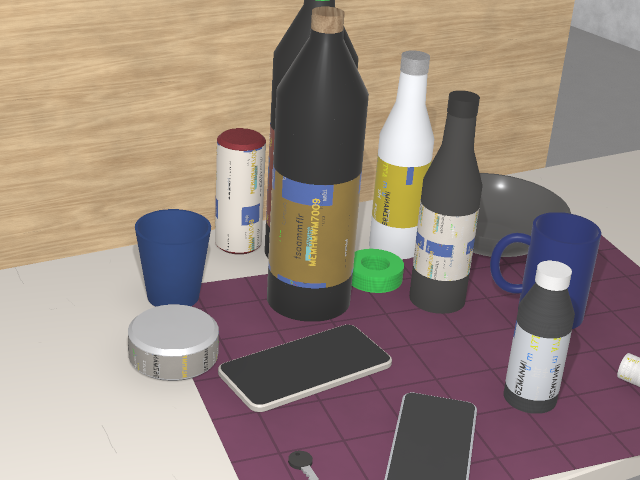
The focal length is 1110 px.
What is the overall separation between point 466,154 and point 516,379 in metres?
0.227

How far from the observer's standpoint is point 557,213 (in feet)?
3.792

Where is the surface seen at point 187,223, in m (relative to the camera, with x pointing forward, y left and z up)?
(1.153, 0.137, 0.017)

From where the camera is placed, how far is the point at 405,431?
3.197ft

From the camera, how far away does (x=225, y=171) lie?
1196mm

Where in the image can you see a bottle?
(540, 341)

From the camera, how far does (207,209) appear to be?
1.569 m

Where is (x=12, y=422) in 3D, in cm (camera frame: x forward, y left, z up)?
(96.5, 26.7, -15.8)

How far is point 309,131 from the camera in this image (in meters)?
1.034

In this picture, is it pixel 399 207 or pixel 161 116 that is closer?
pixel 399 207

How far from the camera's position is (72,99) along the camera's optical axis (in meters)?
1.396

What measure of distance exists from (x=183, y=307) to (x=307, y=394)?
15.4cm

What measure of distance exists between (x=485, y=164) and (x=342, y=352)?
784 mm

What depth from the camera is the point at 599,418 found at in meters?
1.022

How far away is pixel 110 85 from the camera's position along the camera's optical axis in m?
1.411

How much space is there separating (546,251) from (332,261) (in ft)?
0.704

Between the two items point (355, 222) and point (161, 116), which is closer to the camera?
point (355, 222)

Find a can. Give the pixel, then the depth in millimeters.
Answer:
(173, 342), 1024 millimeters

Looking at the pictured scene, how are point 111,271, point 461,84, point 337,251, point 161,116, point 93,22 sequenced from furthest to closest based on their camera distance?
point 461,84
point 161,116
point 93,22
point 111,271
point 337,251
